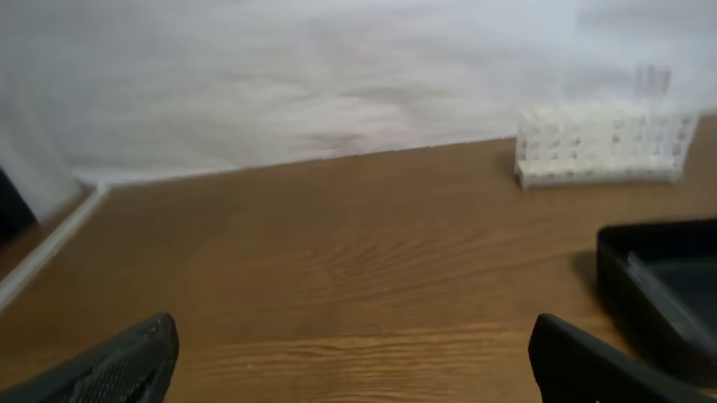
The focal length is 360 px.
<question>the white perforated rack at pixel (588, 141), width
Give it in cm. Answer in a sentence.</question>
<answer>To fit around the white perforated rack at pixel (588, 141), the fingers should spread 9.5 cm.</answer>
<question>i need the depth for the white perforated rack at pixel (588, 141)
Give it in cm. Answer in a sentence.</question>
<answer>In camera coordinates, the white perforated rack at pixel (588, 141) has a depth of 42.6 cm.</answer>
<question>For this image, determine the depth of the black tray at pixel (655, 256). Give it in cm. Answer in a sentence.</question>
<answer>The range from the camera to the black tray at pixel (655, 256) is 32.0 cm.</answer>
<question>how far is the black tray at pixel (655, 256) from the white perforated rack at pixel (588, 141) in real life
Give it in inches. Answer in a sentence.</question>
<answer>The vector from the white perforated rack at pixel (588, 141) to the black tray at pixel (655, 256) has a length of 6.3 in.</answer>
